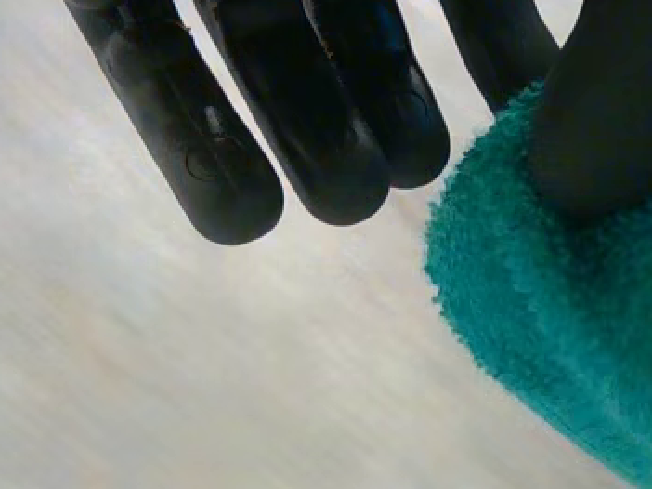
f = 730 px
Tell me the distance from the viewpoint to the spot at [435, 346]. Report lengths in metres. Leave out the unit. 0.626
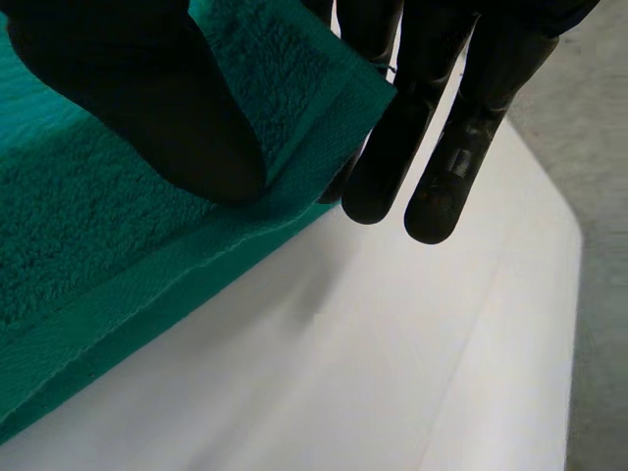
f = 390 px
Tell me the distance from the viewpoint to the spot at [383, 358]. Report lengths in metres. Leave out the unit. 0.231
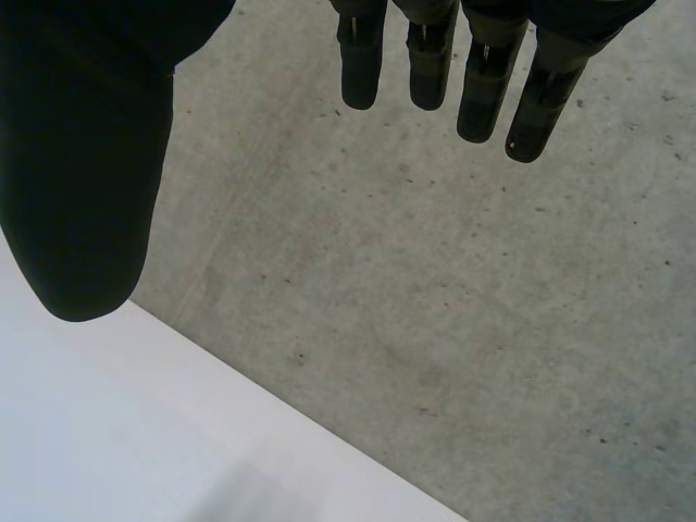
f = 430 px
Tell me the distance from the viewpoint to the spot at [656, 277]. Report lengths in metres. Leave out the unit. 0.568
